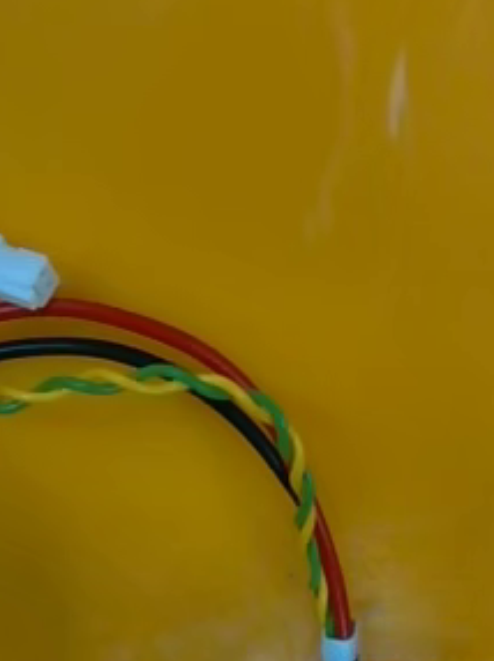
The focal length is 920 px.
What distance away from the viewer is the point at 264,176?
9.6cm

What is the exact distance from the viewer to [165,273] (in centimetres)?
9.9

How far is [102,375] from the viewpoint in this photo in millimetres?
102

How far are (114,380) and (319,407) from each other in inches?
0.91

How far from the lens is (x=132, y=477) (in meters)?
0.11

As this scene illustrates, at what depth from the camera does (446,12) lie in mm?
91

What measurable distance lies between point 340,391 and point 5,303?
0.04 metres

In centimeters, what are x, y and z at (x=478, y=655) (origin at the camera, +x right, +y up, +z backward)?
(2.9, -4.1, -11.3)

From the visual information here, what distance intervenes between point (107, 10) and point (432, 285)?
0.145 feet

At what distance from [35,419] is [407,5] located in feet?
0.20

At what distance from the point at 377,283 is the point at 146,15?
3.7 cm

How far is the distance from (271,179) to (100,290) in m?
0.02

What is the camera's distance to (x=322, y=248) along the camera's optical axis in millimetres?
98

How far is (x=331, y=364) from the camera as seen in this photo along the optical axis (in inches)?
4.01

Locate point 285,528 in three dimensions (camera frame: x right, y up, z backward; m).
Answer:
(0.005, -0.023, -0.108)

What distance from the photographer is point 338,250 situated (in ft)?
0.32

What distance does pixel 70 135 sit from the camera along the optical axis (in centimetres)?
9.5

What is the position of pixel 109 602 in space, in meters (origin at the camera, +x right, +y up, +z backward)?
(-0.016, -0.033, -0.111)
